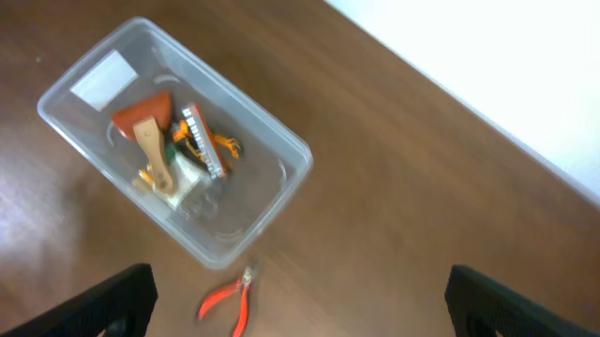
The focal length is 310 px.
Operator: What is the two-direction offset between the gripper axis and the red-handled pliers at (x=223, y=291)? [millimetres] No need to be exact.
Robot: 106 left / 267 down
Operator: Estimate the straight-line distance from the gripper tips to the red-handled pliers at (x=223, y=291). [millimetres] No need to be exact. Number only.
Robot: 377
